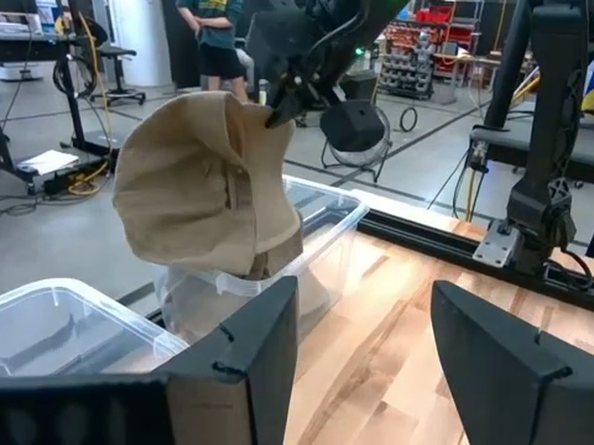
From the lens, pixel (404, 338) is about fifty-two centimetres away.
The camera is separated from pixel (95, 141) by three hundred twenty-five centimetres.
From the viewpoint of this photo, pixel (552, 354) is six centimetres away.
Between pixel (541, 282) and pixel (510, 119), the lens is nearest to pixel (541, 282).
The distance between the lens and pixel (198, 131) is forty-one centimetres.
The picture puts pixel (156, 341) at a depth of thirty-two centimetres.
